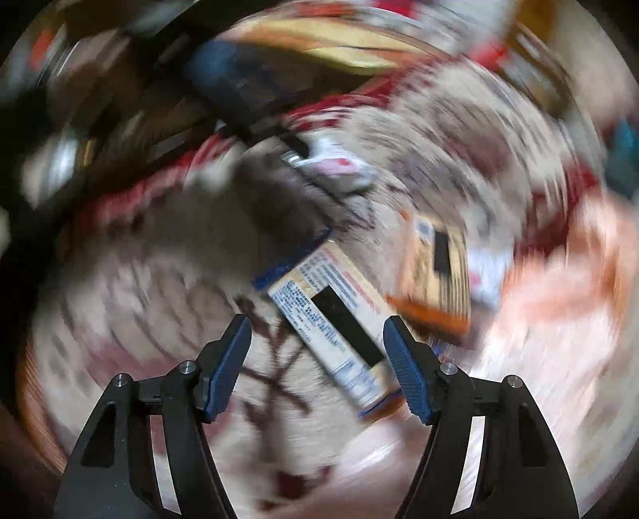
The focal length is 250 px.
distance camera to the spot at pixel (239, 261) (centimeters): 18.1
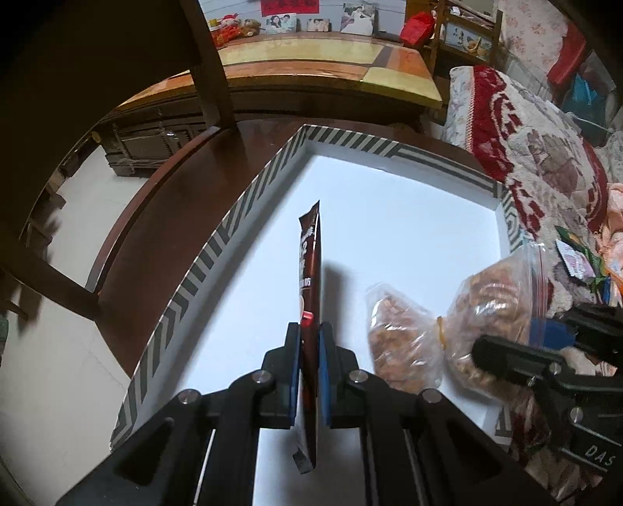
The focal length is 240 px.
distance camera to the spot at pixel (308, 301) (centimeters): 11.3
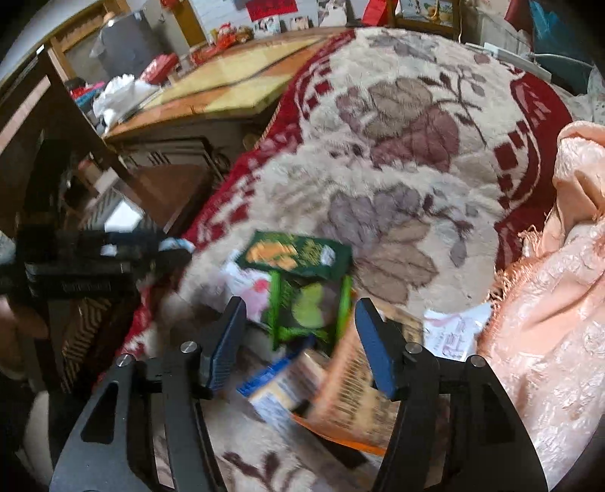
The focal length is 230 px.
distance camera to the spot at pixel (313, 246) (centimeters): 20.4
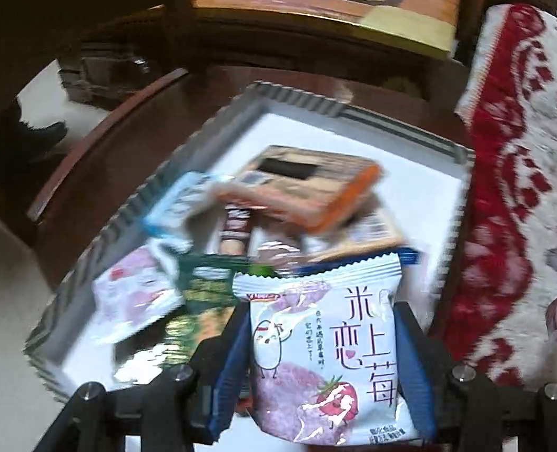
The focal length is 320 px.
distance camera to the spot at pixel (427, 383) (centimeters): 7.0
